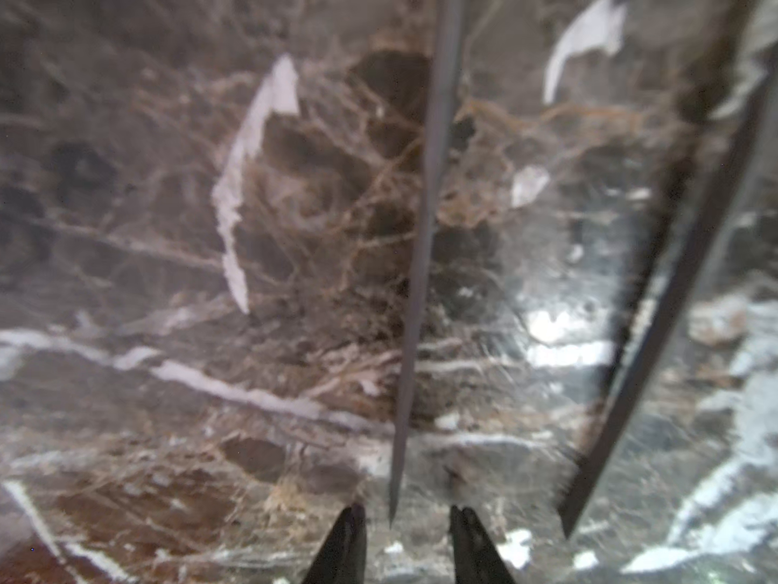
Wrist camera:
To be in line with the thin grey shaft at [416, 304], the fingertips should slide 0.2 cm right.
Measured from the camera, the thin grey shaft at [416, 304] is 7.2 cm away.
